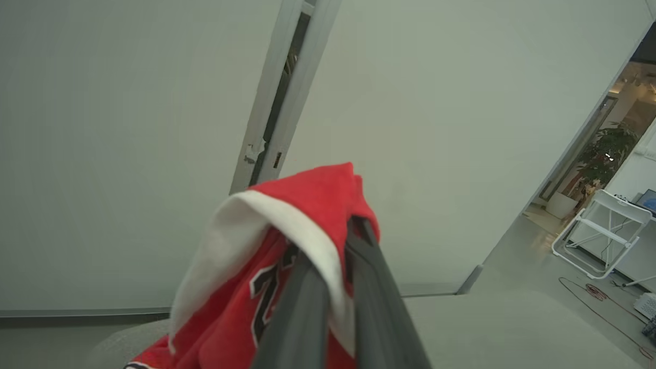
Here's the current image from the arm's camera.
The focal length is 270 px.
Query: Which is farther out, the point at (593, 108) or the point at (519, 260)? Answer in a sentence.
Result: The farther one is the point at (519, 260).
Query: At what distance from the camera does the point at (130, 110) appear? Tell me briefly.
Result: Maybe 40.1 cm.
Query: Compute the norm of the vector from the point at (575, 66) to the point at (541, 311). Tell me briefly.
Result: Estimated: 67.6 cm.
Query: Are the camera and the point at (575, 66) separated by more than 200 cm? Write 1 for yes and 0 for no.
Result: 0
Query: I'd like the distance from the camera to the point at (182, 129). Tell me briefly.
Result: About 44.2 cm.
